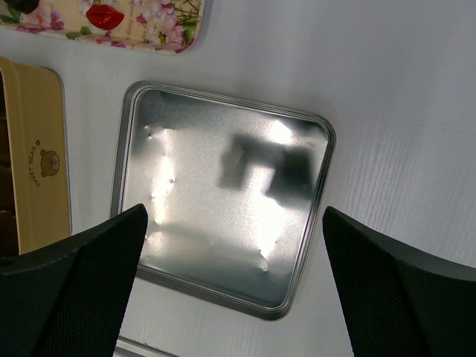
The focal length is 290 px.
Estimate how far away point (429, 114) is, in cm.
21.6
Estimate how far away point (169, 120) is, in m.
0.26
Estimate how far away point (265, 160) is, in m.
0.25
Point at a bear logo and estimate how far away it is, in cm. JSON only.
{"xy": [50, 160], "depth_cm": 27.2}
